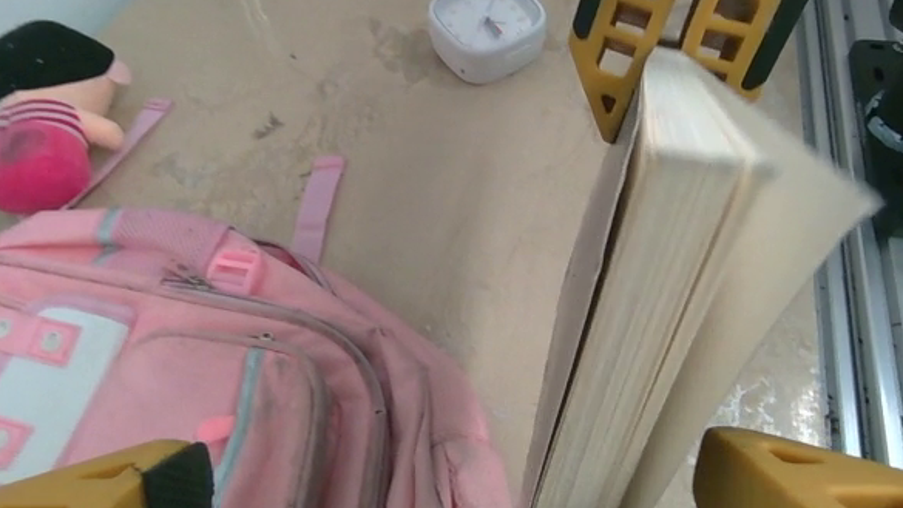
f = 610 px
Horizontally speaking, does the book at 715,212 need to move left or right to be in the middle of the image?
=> left
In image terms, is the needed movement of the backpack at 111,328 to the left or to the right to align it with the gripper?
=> right
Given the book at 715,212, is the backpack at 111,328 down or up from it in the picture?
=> down
